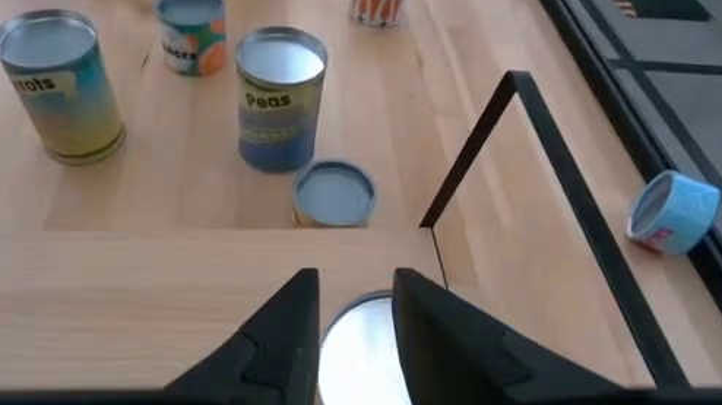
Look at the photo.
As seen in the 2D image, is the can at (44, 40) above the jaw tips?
yes
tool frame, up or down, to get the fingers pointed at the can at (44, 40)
up
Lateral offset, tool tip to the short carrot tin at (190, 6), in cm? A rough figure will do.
12 cm left
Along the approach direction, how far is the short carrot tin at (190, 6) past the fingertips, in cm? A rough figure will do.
38 cm
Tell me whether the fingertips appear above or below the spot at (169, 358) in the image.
above
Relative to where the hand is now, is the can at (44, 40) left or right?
left
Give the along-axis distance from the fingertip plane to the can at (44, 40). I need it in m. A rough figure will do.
0.26 m
